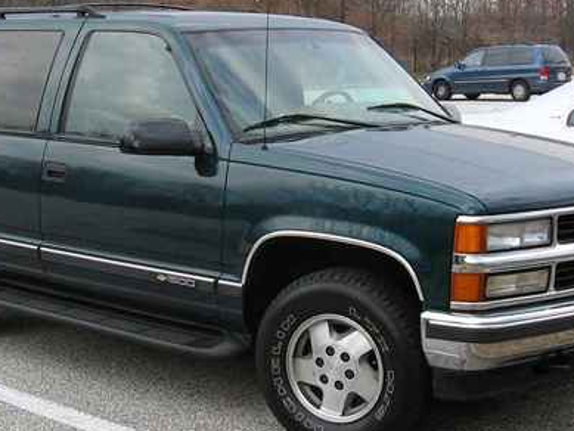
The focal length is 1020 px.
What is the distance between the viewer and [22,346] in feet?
19.9

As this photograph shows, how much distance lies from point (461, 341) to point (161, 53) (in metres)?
2.14

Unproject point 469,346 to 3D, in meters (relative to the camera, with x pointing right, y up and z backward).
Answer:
(0.70, -0.50, -3.90)

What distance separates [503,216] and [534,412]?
1.38 meters

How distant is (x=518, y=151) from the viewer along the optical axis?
15.3 feet

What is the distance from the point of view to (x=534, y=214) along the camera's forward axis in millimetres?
3984

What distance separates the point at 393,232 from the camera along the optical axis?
4051 millimetres

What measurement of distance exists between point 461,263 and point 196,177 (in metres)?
1.37

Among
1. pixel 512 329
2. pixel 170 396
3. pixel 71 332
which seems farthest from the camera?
pixel 71 332

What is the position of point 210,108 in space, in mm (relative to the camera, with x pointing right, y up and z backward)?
(-357, 498, -4741)

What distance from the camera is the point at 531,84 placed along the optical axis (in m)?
30.9

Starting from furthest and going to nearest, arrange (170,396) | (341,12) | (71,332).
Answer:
(341,12) → (71,332) → (170,396)

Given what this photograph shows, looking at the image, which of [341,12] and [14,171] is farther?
[341,12]

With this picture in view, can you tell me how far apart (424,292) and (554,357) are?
2.20 ft

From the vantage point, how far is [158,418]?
481cm

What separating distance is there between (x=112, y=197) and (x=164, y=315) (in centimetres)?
64

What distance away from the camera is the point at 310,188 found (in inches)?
169

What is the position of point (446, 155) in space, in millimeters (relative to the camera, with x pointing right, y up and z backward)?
(688, 258, -4428)

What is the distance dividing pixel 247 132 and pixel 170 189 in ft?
1.47

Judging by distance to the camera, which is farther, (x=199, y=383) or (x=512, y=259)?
(x=199, y=383)

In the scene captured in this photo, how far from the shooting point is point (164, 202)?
4764mm

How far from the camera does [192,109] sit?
4.83 metres
